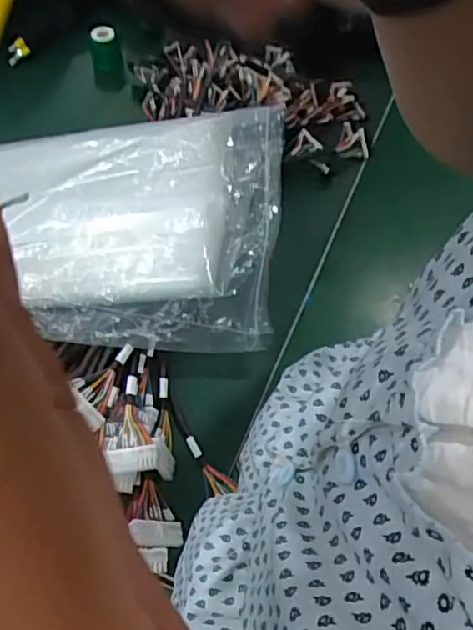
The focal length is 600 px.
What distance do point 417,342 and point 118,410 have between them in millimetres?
434

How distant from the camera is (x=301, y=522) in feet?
0.803

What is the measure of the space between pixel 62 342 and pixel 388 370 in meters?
0.447

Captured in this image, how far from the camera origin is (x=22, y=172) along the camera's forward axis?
0.708 meters

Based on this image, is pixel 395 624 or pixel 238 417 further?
pixel 238 417

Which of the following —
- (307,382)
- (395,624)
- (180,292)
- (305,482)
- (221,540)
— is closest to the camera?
(395,624)

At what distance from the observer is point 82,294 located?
0.589m

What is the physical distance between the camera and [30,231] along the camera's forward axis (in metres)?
0.628

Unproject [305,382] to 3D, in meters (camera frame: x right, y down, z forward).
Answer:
(0.046, 0.045, 0.400)

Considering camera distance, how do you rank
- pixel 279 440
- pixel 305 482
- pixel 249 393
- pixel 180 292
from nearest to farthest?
pixel 305 482 → pixel 279 440 → pixel 180 292 → pixel 249 393

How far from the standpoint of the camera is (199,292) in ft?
1.917

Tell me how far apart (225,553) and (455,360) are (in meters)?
0.208

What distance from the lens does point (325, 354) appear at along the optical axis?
16.25 inches

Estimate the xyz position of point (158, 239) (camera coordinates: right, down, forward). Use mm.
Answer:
(-76, -72, 584)

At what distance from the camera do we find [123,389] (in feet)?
1.942

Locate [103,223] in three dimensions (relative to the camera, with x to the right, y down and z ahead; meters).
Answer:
(-0.135, -0.092, 0.612)

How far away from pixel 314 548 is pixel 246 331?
0.364m

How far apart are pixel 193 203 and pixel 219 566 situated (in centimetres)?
38.2

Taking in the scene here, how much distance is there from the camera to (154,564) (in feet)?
1.736

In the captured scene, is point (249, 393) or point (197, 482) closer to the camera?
point (197, 482)

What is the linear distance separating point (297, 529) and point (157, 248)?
385mm

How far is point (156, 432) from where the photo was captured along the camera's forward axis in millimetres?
573

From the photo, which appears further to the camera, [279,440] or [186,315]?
[186,315]
